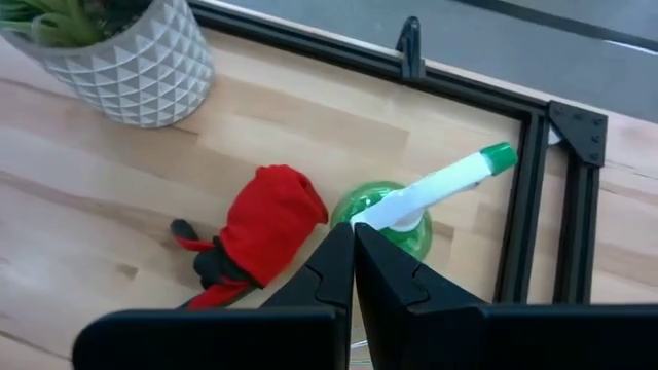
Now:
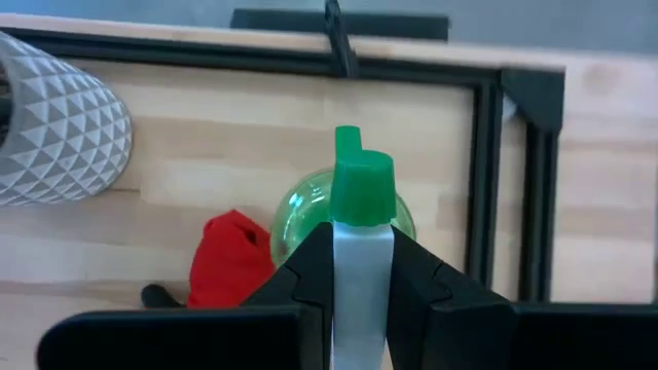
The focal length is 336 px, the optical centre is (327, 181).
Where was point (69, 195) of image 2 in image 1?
[143, 111]
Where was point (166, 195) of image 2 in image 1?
[221, 144]
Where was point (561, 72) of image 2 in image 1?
[604, 117]
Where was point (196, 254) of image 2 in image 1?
[242, 191]
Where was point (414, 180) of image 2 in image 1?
hidden
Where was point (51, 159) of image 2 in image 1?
[155, 60]
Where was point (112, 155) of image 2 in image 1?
[192, 91]
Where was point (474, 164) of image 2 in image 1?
[517, 183]
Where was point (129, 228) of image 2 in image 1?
[177, 165]
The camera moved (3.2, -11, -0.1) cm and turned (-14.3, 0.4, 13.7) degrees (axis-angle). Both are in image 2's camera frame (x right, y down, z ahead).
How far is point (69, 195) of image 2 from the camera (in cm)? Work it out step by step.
Match in image 1: (143, 111)
Lens distortion: small
With the camera's turn undone = (143, 111) rotated by (14.3, -0.4, -13.7) degrees = (104, 69)
Shift in y = 69 − 195 = -126 px
Pixels from centre = 69 − 181 = -112 px
Depth = (focal length × move down − pixels from centre × move ahead) ÷ shift = (336 × (-11) − (-112) × (-0.1)) ÷ (-126) = (-3696 − 11.2) ÷ (-126) = -3707.2 ÷ (-126) = 29.4 cm
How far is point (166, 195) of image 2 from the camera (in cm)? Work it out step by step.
Match in image 1: (221, 144)
Lens distortion: small
With the camera's turn undone = (221, 144) rotated by (14.3, -0.4, -13.7) degrees = (197, 84)
Shift in y = 84 − 195 = -111 px
Pixels from centre = 84 − 181 = -97 px
Depth = (focal length × move down − pixels from centre × move ahead) ÷ shift = (336 × (-11) − (-97) × (-0.1)) ÷ (-111) = (-3696 − 9.7) ÷ (-111) = -3705.7 ÷ (-111) = 33.4 cm
